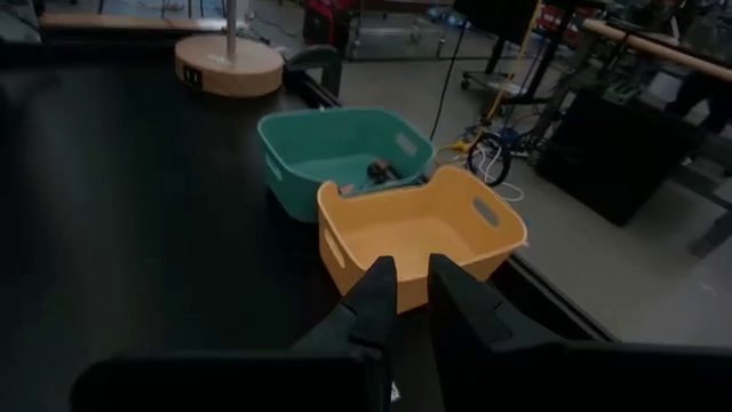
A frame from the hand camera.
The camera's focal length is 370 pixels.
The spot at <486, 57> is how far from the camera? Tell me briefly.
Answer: About 363.3 centimeters.
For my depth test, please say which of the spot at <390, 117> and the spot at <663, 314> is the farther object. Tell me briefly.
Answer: My answer is the spot at <663, 314>.
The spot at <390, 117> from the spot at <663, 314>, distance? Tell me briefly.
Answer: Just about 181.9 centimeters.
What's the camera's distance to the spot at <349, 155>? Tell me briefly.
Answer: It's about 41.3 centimeters away.
